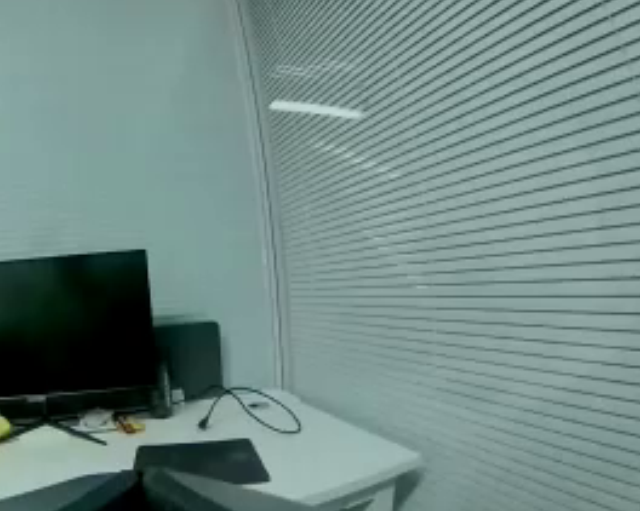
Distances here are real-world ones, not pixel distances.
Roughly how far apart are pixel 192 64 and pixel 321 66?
0.453 m

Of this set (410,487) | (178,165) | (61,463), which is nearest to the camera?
(61,463)

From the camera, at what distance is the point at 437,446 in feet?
2.367

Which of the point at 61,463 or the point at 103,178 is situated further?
the point at 103,178

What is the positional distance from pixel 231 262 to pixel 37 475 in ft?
2.599

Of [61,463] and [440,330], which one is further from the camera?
[440,330]

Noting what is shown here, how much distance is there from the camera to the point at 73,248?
821 millimetres

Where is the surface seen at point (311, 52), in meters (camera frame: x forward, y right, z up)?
(0.986, 0.010, 0.546)

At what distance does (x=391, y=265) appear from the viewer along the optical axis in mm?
837

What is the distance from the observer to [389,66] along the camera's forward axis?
794 millimetres

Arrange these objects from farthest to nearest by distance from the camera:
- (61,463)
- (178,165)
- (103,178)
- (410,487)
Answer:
(178,165) → (103,178) → (410,487) → (61,463)

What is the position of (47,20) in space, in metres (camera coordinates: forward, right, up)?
(0.841, -0.753, 0.793)

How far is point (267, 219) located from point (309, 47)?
0.514 meters

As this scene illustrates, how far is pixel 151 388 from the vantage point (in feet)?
2.395

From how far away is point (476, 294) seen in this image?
0.681 meters

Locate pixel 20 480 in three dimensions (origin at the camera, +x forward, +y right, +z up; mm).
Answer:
(413, -486, -405)

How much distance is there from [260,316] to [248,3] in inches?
43.08

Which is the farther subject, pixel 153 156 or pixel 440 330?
pixel 153 156

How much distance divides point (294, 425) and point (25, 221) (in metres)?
0.876

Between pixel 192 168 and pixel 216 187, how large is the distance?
96mm

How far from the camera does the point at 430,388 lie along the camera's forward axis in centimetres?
75.1

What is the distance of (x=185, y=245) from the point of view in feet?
3.341

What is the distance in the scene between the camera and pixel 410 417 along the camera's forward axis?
0.781 metres
